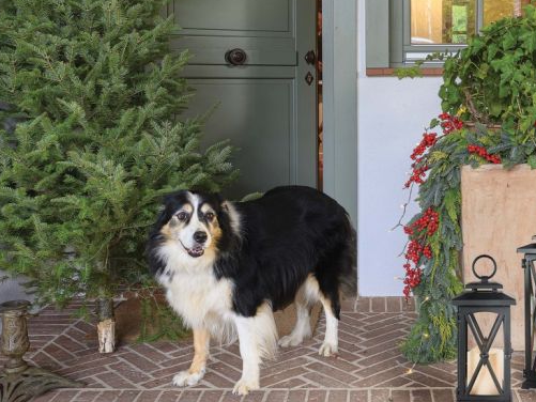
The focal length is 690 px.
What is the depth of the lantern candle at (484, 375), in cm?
216.0
